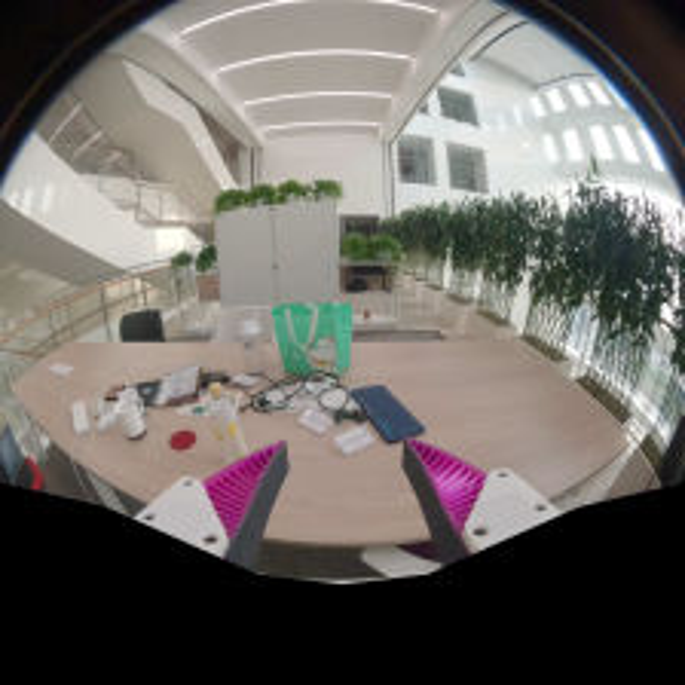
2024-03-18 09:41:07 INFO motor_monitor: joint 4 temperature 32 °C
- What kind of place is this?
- A modern indoor atrium with plants
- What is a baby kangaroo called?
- A joey
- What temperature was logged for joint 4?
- The logged temperature for joint 4 was 32 °C.
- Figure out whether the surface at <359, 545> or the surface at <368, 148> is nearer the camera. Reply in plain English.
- The surface at <359, 545>, it seems.
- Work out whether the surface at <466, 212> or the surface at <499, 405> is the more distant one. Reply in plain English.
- That would be the surface at <466, 212>.
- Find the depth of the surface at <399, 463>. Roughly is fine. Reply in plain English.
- Estimated at 0.6 m.
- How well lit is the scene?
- Brightly lit
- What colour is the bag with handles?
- The bag is green.
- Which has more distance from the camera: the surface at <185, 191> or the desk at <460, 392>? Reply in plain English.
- The more distant is the surface at <185, 191>.
